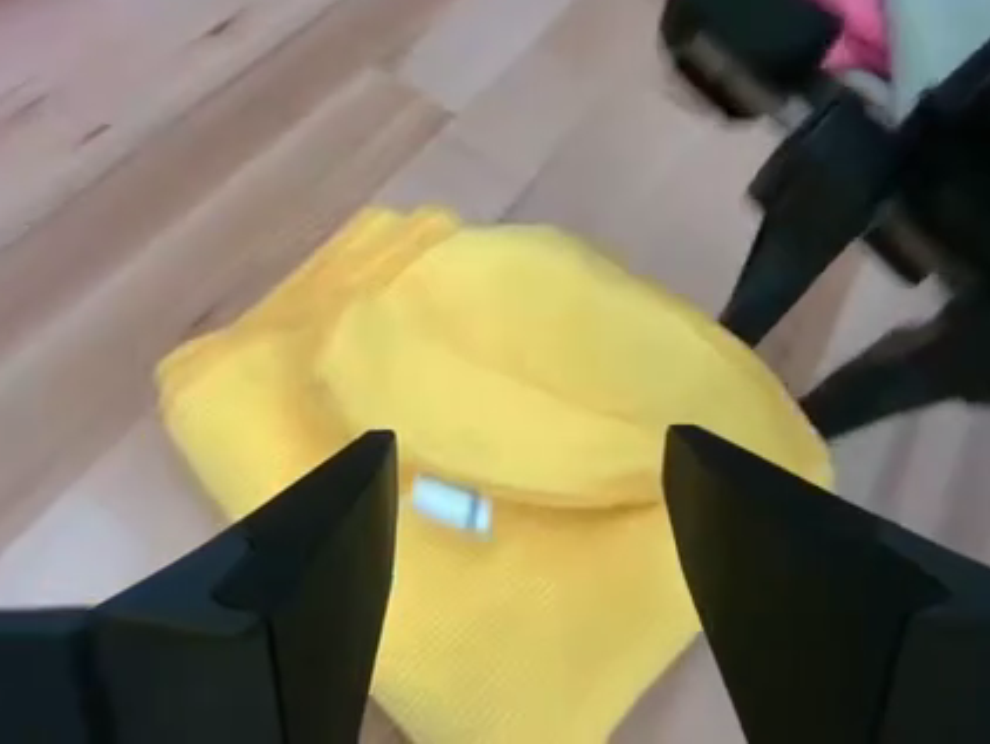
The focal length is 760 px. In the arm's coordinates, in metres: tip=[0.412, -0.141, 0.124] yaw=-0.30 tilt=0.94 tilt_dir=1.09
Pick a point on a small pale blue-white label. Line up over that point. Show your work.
Small pale blue-white label: at (449, 503)
Where the gripper would land: (401, 612)
Offset right in the image ≈ 0.010 m
Offset up in the image ≈ 0.027 m
Image right, in the arm's axes = (cos(yaw), sin(yaw)) = (cos(-0.30), sin(-0.30)) = (0.955, -0.296)
Image up, in the arm's axes = (-sin(yaw), cos(yaw)) = (0.296, 0.955)
Move = offset right × image right + offset up × image up = 0.010 × (0.955, -0.296) + 0.027 × (0.296, 0.955) = (0.018, 0.023) m
New position = tip + move = (0.412, -0.141) + (0.018, 0.023) = (0.430, -0.118) m
Length of the move = √(0.018² + 0.023²) = 0.029 m
Already lined up (within 0.02 m)? 0.029 ≥ 0.02, so no
